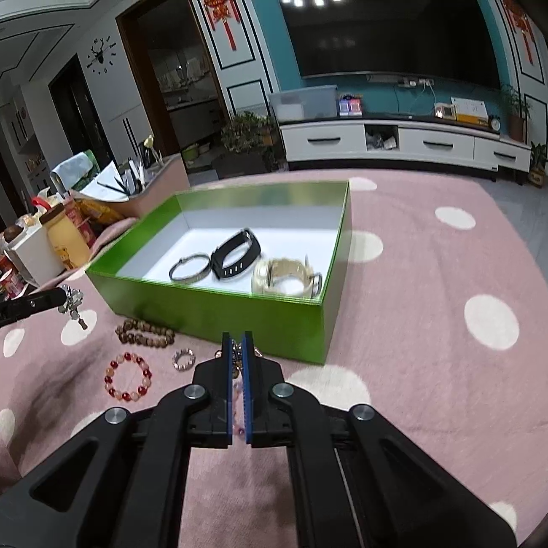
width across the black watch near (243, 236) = 66 mm
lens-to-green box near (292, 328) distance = 174 mm
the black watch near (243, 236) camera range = 342 mm
